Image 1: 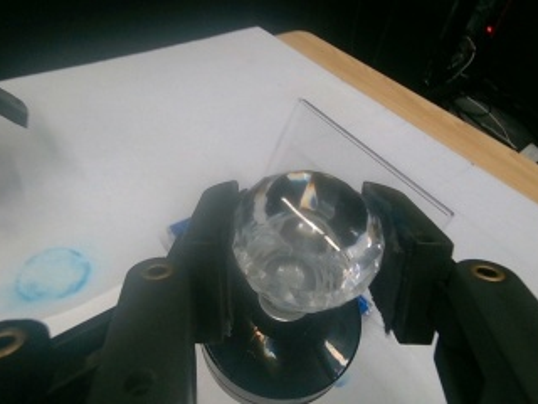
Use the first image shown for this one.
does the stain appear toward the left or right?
left
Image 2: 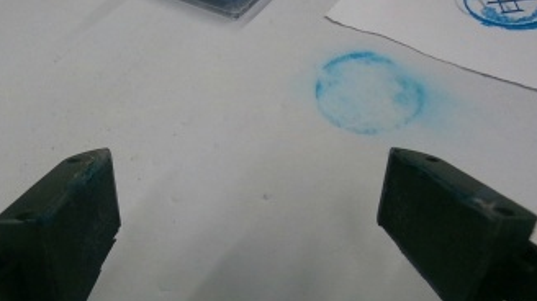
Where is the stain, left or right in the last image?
right
